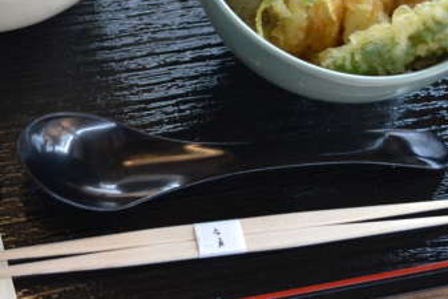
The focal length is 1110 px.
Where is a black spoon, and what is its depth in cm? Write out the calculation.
Location: (180, 164)
Edge pixels: (24, 164), (447, 152)
Apparent span = sqrt((447 - 24)^2 + (164 - 152)^2) = 423 px
Real span ≈ 17.8 cm
Depth = focal length * real span / apparent span = 1110 * 17.8 / 423 = 46.7 cm
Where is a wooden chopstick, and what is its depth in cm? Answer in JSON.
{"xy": [190, 249], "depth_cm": 44.6}
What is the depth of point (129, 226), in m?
0.457
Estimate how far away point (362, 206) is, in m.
0.466
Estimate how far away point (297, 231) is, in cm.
45.3
